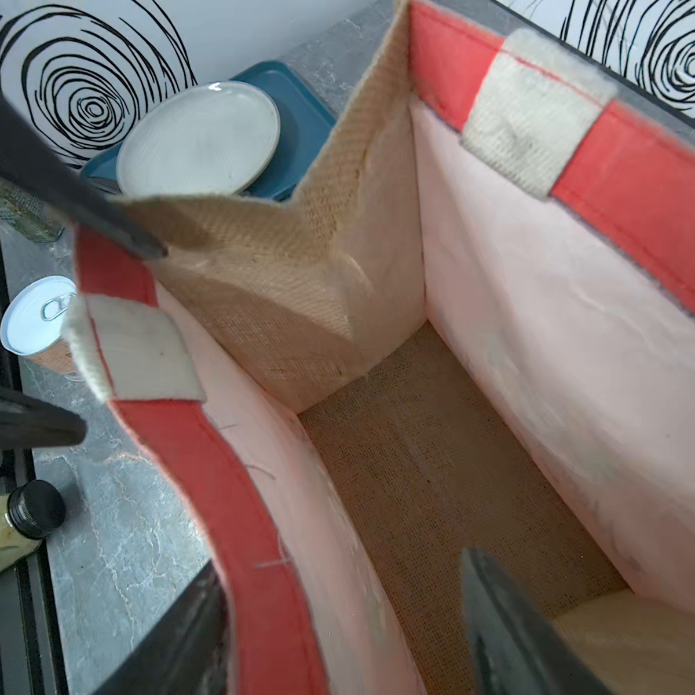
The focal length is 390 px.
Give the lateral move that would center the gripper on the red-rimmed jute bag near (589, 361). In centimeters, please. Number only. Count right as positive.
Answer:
+9.9
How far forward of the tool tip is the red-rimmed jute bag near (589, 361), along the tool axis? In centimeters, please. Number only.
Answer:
8.2
